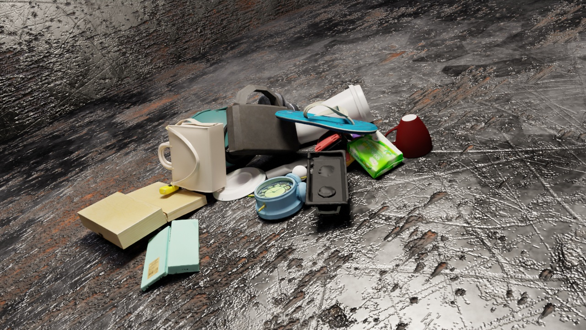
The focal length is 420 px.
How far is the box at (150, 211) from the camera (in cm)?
112.6
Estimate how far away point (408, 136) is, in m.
1.000
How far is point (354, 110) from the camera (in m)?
1.172
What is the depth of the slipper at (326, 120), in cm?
107.5
